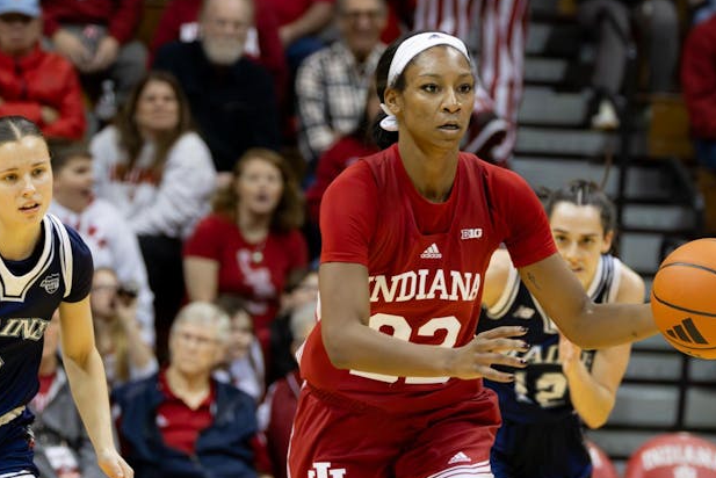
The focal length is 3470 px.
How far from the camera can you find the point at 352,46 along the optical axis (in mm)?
19331

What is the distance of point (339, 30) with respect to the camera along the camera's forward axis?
2067 cm

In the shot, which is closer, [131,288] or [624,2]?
[131,288]

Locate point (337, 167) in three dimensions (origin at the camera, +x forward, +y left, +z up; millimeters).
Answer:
(18336, 110, 377)

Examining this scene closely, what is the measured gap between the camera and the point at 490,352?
8250 mm

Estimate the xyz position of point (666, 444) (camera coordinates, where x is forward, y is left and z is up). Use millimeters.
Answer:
(16439, -1460, -974)

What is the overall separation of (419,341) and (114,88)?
411 inches

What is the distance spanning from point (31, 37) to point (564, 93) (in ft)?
13.4

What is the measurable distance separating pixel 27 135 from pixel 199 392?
19.1 ft

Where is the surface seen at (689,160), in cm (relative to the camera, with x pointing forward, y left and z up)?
(2110, -201, 47)

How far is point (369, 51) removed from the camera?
19348 millimetres

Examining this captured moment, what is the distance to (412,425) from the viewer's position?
985cm

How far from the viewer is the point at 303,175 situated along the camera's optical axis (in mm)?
19785

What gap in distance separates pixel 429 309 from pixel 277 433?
21.1ft

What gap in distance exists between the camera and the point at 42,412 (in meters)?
15.2

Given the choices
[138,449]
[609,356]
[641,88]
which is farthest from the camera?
[641,88]

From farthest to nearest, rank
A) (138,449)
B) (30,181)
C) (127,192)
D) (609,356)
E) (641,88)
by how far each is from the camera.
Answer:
(641,88) > (127,192) > (138,449) > (609,356) > (30,181)

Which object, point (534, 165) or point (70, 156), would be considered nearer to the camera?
point (70, 156)

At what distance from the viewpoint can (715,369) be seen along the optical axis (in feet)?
63.9

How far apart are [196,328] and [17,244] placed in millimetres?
5448

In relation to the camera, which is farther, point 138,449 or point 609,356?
point 138,449

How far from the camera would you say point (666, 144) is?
69.8 feet

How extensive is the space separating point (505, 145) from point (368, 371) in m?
9.76
